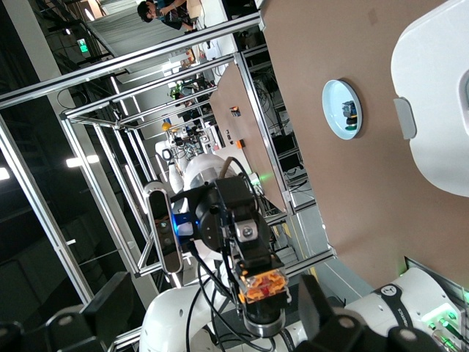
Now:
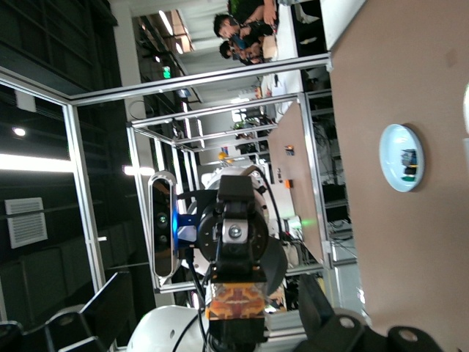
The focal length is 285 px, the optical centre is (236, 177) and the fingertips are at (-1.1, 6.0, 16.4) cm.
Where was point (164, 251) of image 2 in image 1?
[173, 252]
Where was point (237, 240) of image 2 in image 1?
[251, 237]
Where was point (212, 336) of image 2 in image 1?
[249, 313]
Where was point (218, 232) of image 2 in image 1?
[232, 233]
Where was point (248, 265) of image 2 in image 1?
[268, 257]
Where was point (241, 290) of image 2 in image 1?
[267, 276]
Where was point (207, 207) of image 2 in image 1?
[199, 205]
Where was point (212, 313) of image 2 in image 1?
[249, 298]
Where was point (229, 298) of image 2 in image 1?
[259, 284]
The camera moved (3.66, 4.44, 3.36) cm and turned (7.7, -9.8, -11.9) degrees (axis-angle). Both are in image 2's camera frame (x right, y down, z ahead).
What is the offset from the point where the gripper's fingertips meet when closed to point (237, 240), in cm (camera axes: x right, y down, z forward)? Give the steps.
Same point in image 1: (251, 237)
Lens distortion: small
With the camera's turn undone = (251, 237) rotated by (-7.7, 9.8, 11.9) degrees = (284, 287)
Parallax in x = 284 − 237 = 47 px
Pixels from centre = 284 − 236 = 48 px
Depth = (focal length × move right − pixels from centre × move ahead) ÷ parallax = (285 × 3.66 − 48 × 3.36) ÷ 47 = (1043.1 − 161.28) ÷ 47 = 881.82 ÷ 47 = 18.8 cm
Right of the camera = (x − centre x) × depth ÷ focal length = (237 − 236) × 18.8 ÷ 285 = 0.1 cm
Down from the camera = (y − centre y) × depth ÷ focal length = (240 − 177) × 18.8 ÷ 285 = 4.2 cm
Offset = (right, down, depth) − fingertips = (0.1, 4.2, 18.8) − (-1.1, 6.0, 16.4) = (1.2, -1.8, 2.4) cm
Between the fingers? no
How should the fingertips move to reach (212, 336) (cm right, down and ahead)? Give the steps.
Same point in image 1: (249, 313)
Lens distortion: small
With the camera's turn undone = (249, 313) rotated by (-7.7, 9.8, 11.9) degrees = (266, 371)
Parallax in x = 266 − 212 = 54 px
Pixels from centre = 266 − 236 = 30 px
Depth = (focal length × move right − pixels from centre × move ahead) ÷ parallax = (285 × 3.66 − 30 × 3.36) ÷ 54 = (1043.1 − 100.8) ÷ 54 = 942.3 ÷ 54 = 17.4 cm
Right of the camera ≈ -1.4 cm
Down from the camera ≈ 9.9 cm
Offset = (right, down, depth) − fingertips = (-1.4, 9.9, 17.4) − (-1.1, 6.0, 16.4) = (-0.3, 3.9, 1.0) cm
Between the fingers? no
